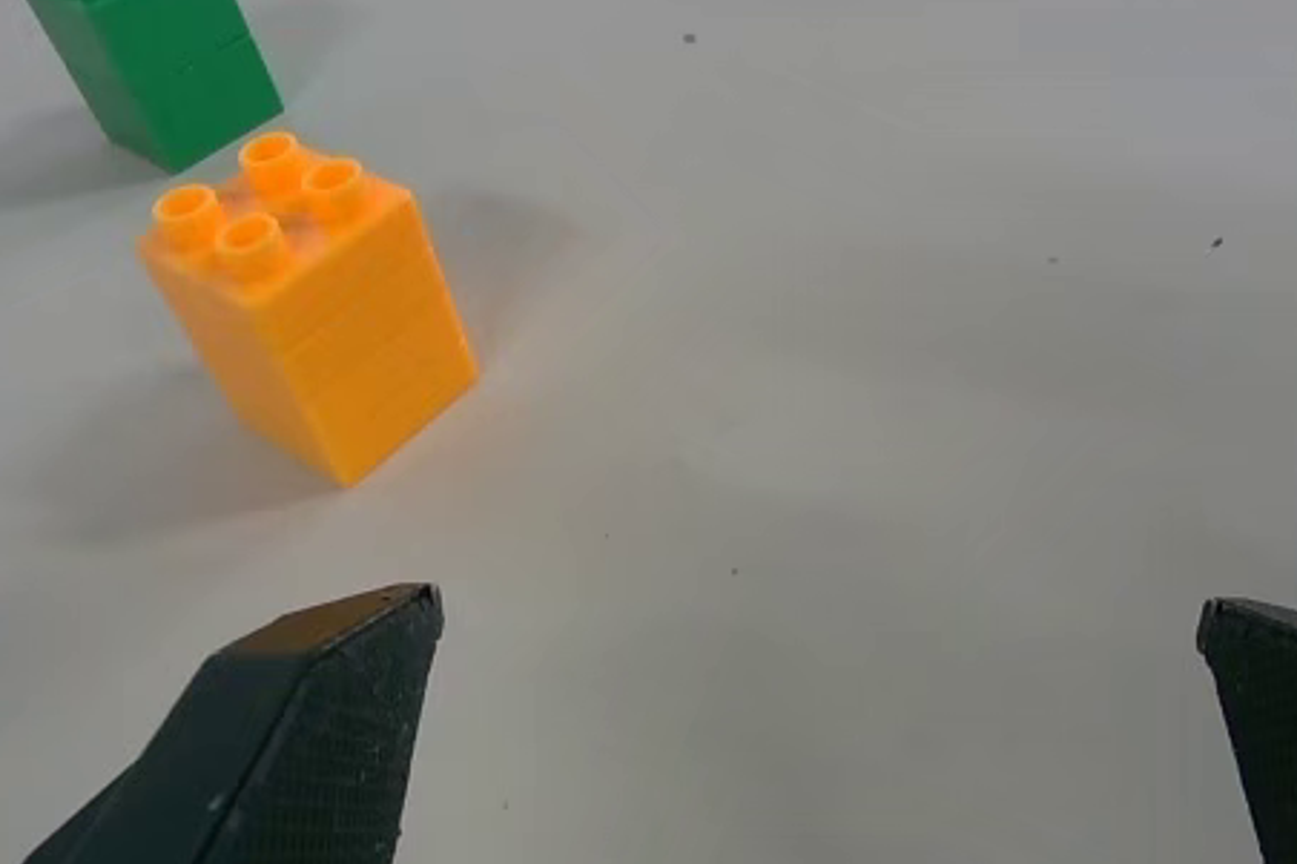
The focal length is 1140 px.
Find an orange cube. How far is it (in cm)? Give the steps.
Pixel: (299, 276)
Endpoints: (241, 170), (407, 439)
Apparent size = √((407 − 241)² + (439 − 170)²) = 316 px
True size ≈ 4.7 cm
Depth = focal length × true size / apparent size = 1140 × 4.7 / 316 = 17.0 cm
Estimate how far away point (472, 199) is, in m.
0.23
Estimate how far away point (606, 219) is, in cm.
21.8
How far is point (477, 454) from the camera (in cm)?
17.9
